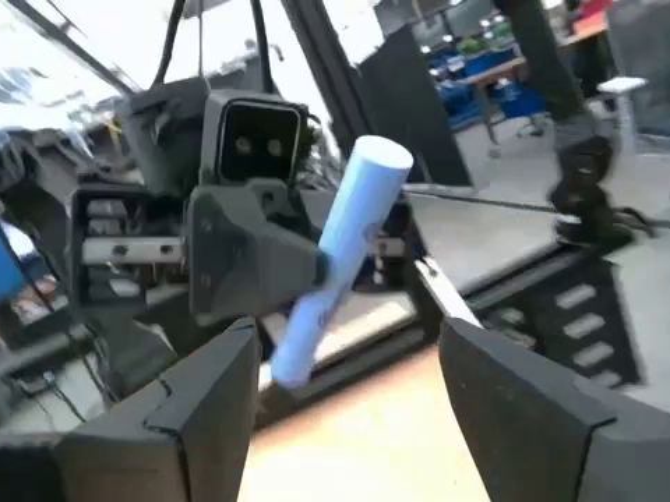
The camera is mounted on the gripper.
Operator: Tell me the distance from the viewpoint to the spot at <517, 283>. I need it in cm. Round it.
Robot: 58 cm
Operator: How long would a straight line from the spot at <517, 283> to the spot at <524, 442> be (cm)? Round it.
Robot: 54 cm
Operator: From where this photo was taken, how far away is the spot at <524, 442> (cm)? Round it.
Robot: 7 cm
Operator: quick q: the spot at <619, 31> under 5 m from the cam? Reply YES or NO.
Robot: YES
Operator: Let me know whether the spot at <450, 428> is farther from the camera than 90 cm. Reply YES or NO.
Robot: NO
